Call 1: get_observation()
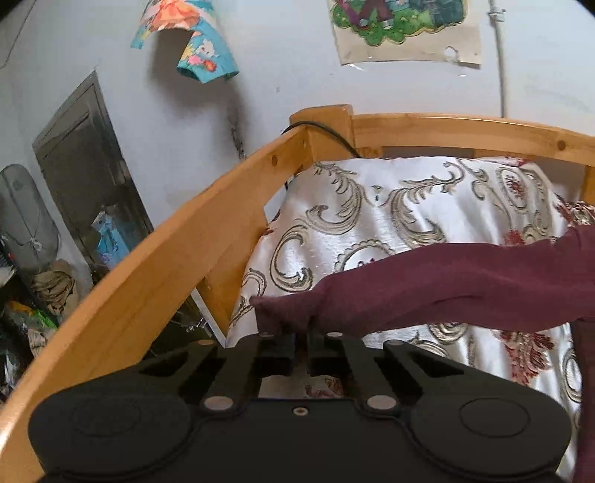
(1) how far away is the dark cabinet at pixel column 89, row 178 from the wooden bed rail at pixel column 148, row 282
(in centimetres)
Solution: 108.9
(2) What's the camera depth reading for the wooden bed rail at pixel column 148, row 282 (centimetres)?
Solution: 17.7
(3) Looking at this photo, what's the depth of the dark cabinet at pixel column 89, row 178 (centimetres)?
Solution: 87.0
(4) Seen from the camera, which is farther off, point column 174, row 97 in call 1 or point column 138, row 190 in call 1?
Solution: point column 138, row 190 in call 1
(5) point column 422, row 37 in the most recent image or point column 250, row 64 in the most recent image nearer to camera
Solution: point column 422, row 37 in the most recent image
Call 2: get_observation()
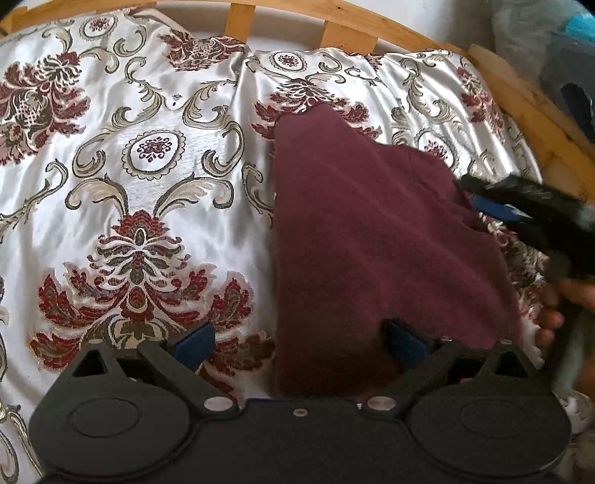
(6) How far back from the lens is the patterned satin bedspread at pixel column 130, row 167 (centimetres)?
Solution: 21.3
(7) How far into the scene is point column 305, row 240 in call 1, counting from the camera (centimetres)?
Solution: 27.3
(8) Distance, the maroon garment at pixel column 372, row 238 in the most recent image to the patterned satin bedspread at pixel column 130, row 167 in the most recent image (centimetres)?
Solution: 22.0
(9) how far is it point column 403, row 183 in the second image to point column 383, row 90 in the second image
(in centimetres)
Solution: 22.7
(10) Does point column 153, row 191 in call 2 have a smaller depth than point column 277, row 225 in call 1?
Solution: Yep
